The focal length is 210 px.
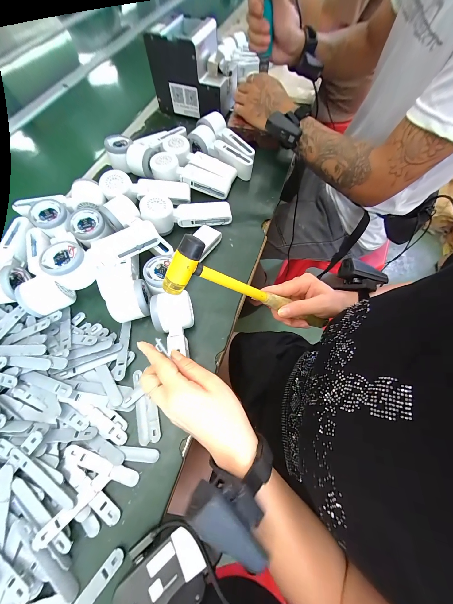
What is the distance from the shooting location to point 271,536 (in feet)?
0.636

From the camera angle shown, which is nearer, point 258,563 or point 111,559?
point 258,563

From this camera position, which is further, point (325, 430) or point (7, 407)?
point (7, 407)

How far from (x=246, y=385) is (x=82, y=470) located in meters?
0.289

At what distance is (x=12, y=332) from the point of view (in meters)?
0.323

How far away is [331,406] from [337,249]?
0.559 m

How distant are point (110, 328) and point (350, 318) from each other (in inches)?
13.53

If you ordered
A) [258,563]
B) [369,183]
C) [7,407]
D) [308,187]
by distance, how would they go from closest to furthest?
[258,563], [7,407], [369,183], [308,187]

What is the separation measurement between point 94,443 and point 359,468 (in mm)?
295

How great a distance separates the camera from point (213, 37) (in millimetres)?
505

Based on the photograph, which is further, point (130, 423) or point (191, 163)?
point (191, 163)

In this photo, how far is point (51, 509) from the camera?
0.237 meters

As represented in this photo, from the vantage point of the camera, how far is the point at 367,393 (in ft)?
0.592

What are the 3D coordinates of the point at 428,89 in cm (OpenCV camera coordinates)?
(28.9, -30.3, 30.3)

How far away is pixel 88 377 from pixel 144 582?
22.3 cm

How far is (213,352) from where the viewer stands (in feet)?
1.067

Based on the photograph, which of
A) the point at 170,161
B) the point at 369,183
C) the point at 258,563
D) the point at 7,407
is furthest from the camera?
the point at 170,161

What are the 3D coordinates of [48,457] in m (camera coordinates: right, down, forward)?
(-0.215, 0.187, 0.255)

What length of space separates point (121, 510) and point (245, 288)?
11.89 inches

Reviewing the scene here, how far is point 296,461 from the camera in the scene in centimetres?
26.3

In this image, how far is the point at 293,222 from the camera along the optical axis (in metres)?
0.601

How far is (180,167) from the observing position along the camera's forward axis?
0.437m

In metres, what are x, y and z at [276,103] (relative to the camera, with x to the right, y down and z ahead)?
(0.106, -0.422, 0.451)
